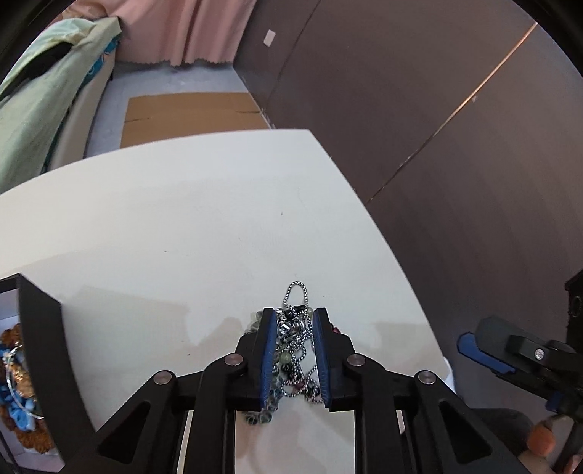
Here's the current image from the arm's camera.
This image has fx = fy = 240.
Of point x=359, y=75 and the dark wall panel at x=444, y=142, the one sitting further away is point x=359, y=75.
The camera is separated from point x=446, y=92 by thirty-eight centimetres.
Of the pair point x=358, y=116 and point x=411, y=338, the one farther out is point x=358, y=116.
